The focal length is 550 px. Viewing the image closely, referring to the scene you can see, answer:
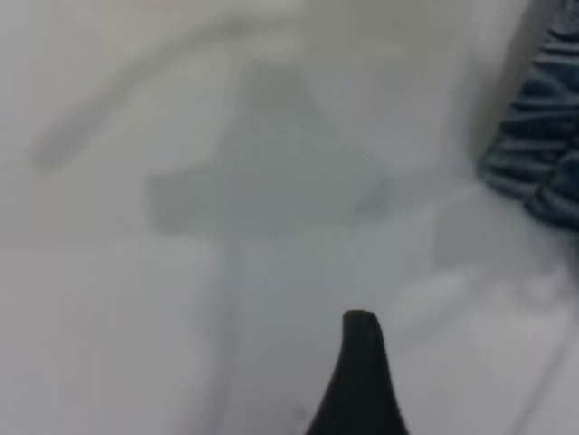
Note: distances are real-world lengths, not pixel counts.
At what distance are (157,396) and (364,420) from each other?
10.0 cm

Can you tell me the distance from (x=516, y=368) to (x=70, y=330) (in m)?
0.133

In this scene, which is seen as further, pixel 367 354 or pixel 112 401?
pixel 112 401

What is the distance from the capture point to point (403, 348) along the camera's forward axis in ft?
0.546

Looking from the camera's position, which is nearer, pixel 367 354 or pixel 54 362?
pixel 367 354

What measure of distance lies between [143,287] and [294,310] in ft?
0.142

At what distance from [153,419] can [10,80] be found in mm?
103

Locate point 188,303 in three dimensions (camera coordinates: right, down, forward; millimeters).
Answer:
(-31, 23, 159)

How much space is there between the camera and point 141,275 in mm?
156

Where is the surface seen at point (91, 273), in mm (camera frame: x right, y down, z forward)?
(-56, 14, 155)

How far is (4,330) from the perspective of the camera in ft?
0.519

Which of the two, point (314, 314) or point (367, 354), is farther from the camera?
point (314, 314)

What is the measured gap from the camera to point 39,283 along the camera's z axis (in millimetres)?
154

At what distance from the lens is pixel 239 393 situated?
168 millimetres

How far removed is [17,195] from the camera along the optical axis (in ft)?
0.481

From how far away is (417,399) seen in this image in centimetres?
17.2

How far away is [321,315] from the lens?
6.40 inches

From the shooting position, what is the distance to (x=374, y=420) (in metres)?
0.085

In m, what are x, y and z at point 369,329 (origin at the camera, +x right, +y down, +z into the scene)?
(0.016, 0.022, 0.118)

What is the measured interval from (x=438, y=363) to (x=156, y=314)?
85 millimetres

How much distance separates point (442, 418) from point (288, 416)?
0.158 ft
